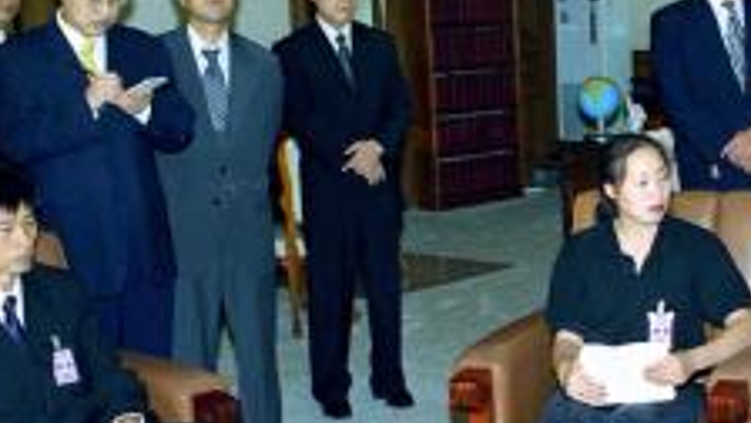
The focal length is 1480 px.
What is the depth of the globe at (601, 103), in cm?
736.7
